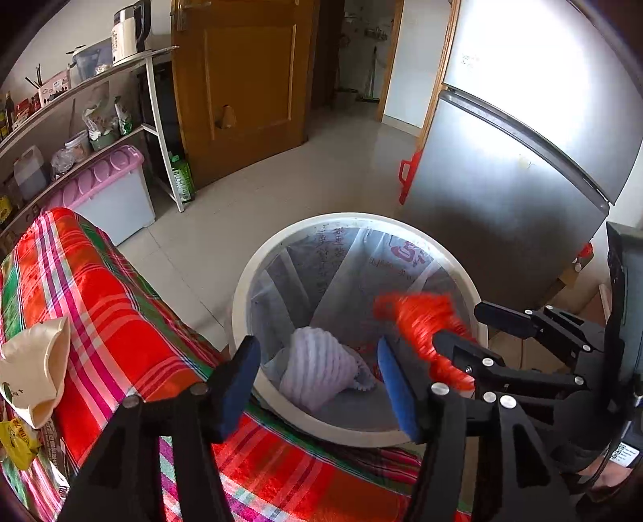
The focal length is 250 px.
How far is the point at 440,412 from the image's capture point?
2.43 inches

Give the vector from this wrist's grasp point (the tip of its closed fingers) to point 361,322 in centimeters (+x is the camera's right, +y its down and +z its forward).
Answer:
(6.5, 3.5, 23.8)

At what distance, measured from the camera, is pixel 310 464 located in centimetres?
10.3

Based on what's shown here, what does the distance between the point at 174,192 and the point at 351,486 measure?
1.119 meters

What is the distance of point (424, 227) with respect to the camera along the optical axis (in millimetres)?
640

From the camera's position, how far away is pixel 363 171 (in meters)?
1.315

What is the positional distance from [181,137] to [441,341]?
1.172 meters

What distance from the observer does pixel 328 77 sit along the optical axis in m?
2.033

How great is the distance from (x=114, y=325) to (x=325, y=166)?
1357 mm

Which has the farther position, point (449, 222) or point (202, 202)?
point (202, 202)

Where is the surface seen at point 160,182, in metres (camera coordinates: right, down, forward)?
(-0.783, -0.470, 0.986)

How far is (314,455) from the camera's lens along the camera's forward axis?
116 millimetres

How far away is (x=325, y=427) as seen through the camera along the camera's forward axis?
0.146 m

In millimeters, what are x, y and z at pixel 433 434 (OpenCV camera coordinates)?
(34, 47, 57)

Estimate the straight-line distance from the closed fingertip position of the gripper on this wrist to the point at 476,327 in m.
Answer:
0.171

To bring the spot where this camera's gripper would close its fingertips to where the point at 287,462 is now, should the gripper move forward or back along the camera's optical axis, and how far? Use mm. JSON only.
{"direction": "back", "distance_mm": 31}

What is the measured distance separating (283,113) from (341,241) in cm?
123.8

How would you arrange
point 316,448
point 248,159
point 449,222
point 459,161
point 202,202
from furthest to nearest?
point 248,159 → point 202,202 → point 449,222 → point 459,161 → point 316,448

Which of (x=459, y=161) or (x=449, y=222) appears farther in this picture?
(x=449, y=222)

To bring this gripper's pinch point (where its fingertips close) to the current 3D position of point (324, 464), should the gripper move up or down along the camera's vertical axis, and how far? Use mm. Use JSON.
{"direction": "down", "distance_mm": 70}

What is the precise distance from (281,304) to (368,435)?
0.184 m

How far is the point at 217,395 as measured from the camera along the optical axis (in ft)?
0.233

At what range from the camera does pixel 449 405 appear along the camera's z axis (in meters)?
0.063

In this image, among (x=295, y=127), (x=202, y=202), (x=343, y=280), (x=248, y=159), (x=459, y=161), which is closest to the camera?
(x=343, y=280)

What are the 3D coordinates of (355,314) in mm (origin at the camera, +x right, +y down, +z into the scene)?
(56, 56, 362)

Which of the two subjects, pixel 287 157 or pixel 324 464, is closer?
pixel 324 464

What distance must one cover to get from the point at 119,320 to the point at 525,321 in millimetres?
294
